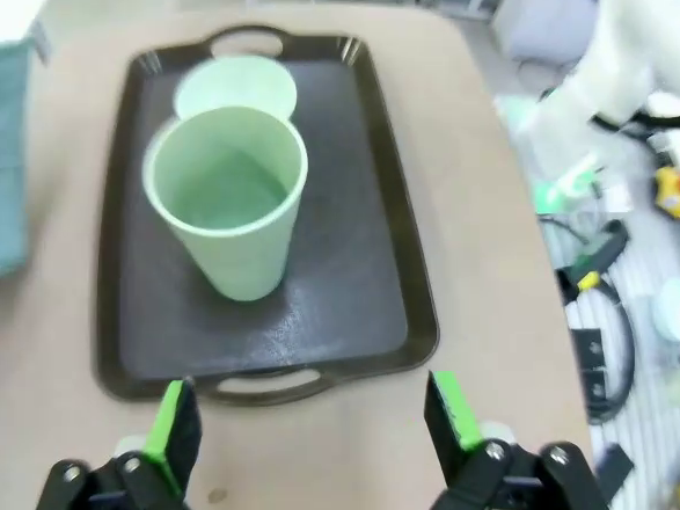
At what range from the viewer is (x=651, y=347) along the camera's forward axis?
0.560 meters

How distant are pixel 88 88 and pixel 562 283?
2.232ft

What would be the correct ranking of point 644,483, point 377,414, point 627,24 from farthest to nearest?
point 644,483 → point 627,24 → point 377,414

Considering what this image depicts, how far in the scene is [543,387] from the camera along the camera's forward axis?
0.364m

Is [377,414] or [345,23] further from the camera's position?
[345,23]

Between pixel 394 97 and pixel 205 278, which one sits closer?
pixel 205 278

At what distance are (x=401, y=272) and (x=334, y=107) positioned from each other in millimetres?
203

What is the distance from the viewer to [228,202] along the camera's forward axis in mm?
308

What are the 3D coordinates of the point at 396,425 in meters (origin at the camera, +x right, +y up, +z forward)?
(0.048, -0.144, 0.333)

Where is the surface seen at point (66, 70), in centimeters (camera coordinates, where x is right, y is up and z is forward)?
(-36.3, 24.9, 43.9)

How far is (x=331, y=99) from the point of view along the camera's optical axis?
1.489ft

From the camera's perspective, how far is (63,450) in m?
0.278

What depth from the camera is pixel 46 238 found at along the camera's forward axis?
13.79 inches

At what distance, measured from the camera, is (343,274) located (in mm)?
375

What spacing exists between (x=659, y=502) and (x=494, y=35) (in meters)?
2.262

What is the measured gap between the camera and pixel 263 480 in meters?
0.300

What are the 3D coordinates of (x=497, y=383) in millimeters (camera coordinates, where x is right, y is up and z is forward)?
(147, -118, 360)

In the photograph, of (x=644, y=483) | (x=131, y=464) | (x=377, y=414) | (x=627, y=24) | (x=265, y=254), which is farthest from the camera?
(x=644, y=483)

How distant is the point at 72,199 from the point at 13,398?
206 mm

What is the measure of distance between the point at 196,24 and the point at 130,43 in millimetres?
94

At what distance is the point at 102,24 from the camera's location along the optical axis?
5.588ft

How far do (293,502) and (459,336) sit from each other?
8.15 inches
